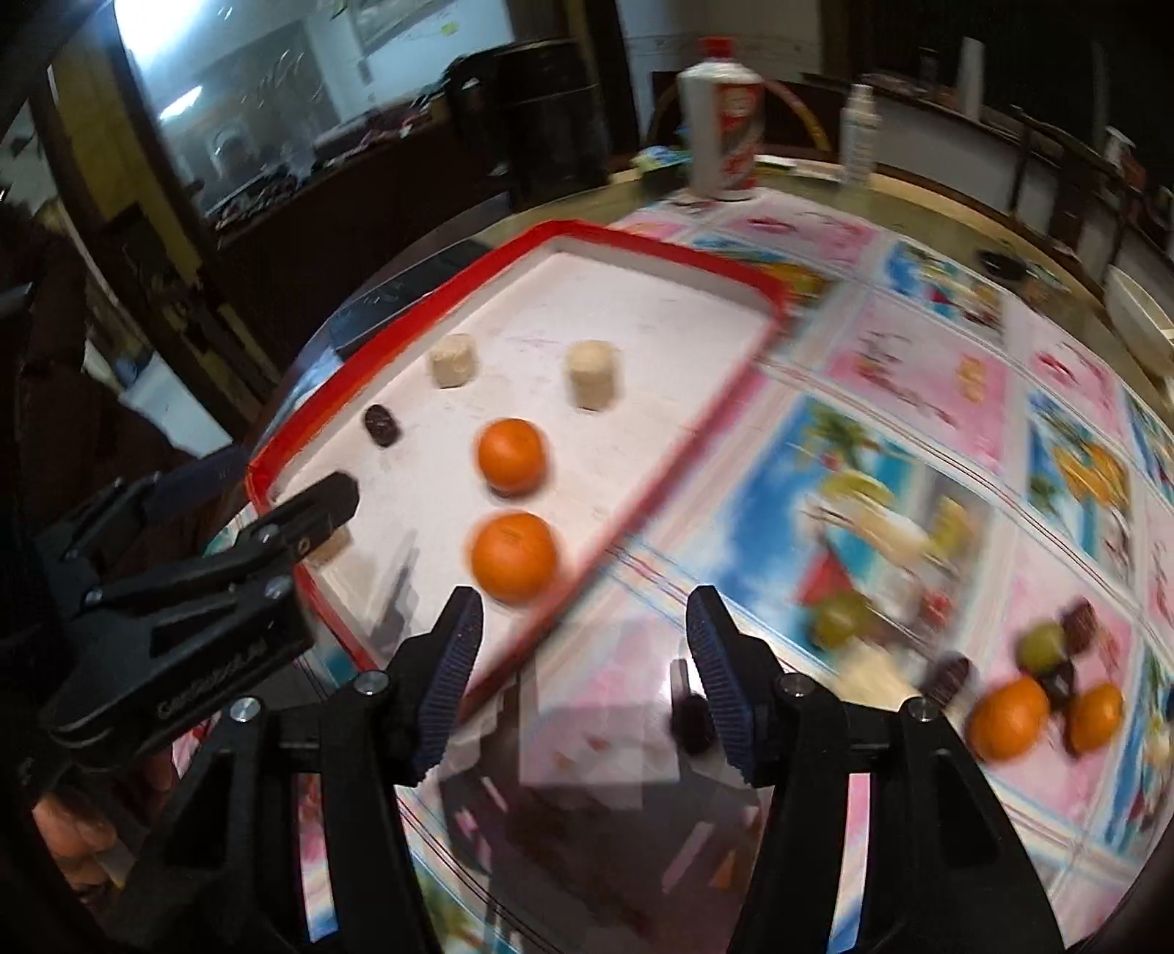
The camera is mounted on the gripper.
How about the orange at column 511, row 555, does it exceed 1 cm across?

Yes.

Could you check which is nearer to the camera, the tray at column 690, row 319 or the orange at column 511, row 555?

The orange.

